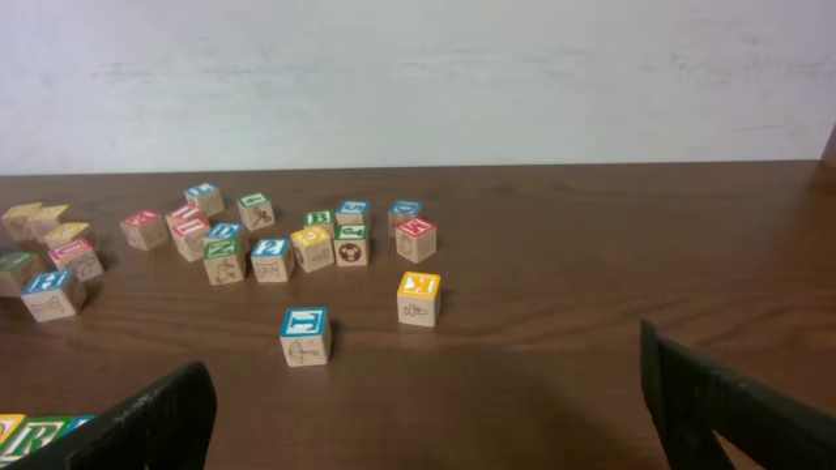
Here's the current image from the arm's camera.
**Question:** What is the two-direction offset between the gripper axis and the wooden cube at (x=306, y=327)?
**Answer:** 7.8 cm left, 11.5 cm down.

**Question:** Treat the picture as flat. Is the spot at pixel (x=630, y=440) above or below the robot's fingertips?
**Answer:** Below.

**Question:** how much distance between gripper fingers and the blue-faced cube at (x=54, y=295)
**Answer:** 39.3 cm.

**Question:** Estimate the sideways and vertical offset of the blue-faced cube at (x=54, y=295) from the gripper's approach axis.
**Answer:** 30.1 cm left, 12.1 cm down.

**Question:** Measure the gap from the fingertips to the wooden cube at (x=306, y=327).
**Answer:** 22.3 cm.

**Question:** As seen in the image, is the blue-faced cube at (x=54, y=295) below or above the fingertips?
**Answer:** Above.

